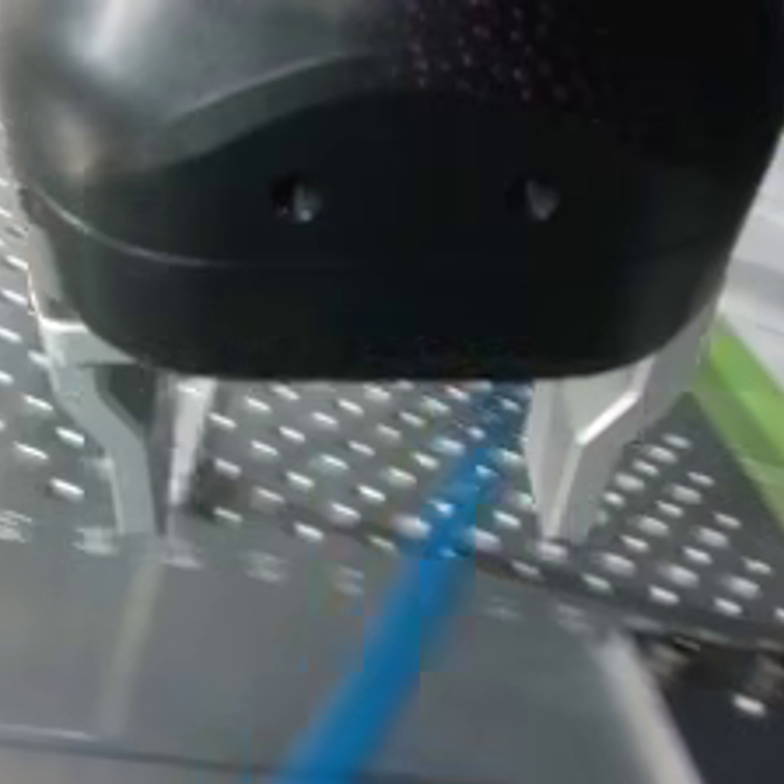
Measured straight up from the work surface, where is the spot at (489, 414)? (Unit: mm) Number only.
0

